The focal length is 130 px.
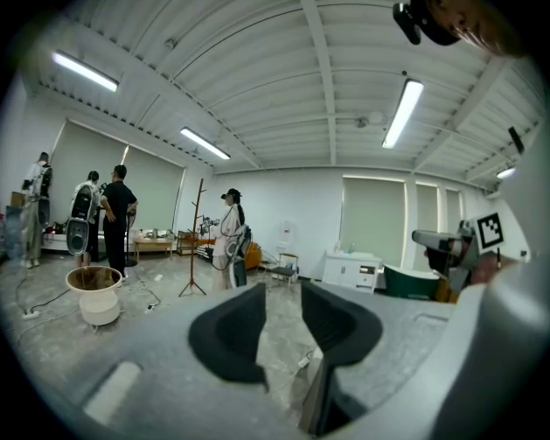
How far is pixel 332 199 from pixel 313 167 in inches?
35.28

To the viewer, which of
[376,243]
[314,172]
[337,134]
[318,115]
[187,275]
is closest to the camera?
[318,115]

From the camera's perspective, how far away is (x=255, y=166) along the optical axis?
3.144 m

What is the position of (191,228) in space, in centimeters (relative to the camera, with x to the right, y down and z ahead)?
(-247.4, 26.4, 359.1)

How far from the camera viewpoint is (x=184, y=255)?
122.72 inches

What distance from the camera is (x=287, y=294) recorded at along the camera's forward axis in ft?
6.797

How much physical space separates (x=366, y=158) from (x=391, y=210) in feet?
4.072

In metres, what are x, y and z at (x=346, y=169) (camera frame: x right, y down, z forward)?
(1.626, -1.161, 2.659)

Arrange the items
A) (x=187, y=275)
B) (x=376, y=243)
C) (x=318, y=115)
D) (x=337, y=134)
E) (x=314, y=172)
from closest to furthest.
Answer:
1. (x=318, y=115)
2. (x=337, y=134)
3. (x=187, y=275)
4. (x=376, y=243)
5. (x=314, y=172)

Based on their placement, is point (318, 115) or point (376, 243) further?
point (376, 243)

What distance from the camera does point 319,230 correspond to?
9.074 ft

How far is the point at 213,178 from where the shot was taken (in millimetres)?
4061

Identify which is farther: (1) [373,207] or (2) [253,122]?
(1) [373,207]

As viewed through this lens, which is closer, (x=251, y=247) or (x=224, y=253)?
(x=224, y=253)

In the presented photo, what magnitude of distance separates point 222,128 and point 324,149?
200.1 cm

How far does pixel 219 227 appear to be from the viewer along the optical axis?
59.46 inches

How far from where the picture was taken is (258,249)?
3.100m

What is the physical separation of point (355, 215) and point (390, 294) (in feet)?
5.658

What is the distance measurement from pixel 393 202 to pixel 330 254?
1877 millimetres

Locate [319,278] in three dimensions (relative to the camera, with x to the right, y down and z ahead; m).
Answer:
(0.959, 1.280, 2.640)

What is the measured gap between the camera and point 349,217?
102.26 inches

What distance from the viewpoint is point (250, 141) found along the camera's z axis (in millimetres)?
2462

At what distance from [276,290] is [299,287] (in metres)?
0.501
